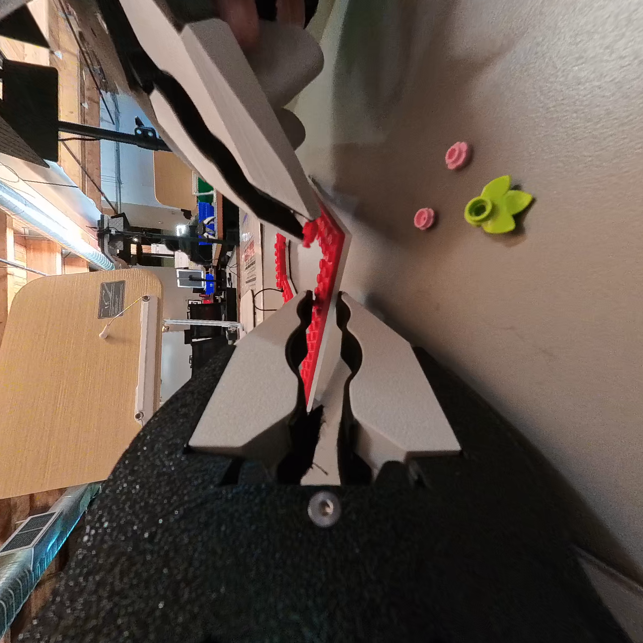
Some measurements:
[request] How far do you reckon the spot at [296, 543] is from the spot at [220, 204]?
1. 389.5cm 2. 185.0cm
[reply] 2
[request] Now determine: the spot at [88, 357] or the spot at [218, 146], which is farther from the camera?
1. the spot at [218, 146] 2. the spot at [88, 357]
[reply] 2
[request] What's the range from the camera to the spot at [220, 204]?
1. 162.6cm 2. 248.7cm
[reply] 1
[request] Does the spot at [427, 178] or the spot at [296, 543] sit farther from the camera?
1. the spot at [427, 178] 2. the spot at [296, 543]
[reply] 1
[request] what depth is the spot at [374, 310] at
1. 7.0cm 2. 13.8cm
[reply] 2
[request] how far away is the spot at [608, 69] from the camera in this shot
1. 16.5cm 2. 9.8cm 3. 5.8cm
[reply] 3
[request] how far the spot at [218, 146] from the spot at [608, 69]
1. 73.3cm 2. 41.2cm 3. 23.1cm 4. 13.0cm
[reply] 4
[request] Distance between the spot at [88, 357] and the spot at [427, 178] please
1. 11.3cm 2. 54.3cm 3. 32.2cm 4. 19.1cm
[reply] 2
